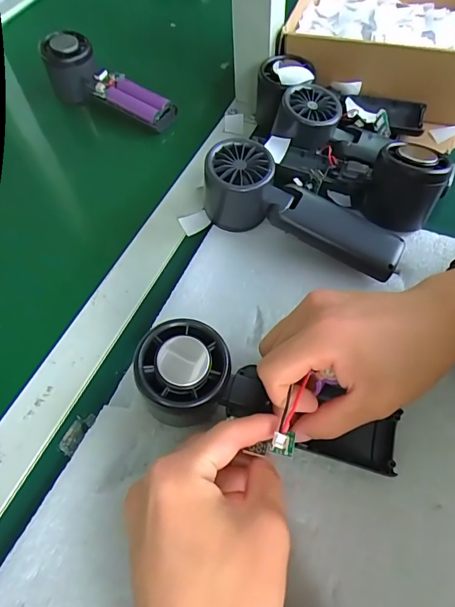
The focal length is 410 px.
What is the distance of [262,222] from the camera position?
34.7 cm

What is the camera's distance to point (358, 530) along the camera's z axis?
0.781ft

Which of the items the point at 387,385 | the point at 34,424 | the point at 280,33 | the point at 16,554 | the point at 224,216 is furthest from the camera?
the point at 280,33

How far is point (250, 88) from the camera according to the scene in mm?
444

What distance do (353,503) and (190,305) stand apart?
173 mm

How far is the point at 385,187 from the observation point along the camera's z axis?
12.89 inches

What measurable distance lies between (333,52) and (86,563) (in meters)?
0.45

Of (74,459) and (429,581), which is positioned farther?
(74,459)

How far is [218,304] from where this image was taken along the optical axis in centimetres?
32.0

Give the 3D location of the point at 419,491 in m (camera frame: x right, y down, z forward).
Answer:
(0.114, 0.112, 0.246)

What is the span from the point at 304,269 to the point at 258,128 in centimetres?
19.5

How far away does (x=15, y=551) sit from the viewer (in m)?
0.24

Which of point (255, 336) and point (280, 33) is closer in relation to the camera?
point (255, 336)

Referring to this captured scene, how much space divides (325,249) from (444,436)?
152 millimetres

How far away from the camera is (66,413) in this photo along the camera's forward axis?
11.46 inches

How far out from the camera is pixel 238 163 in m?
0.32

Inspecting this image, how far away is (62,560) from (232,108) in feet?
1.42

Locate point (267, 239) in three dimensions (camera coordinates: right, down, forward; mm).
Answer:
(33, -53, 345)

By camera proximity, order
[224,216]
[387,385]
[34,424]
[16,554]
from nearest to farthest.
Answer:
[387,385] → [16,554] → [34,424] → [224,216]

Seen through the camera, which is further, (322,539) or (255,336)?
(255,336)

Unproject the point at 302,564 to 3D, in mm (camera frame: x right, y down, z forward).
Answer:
(42, 146, 232)

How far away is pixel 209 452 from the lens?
191mm

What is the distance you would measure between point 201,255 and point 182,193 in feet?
0.27
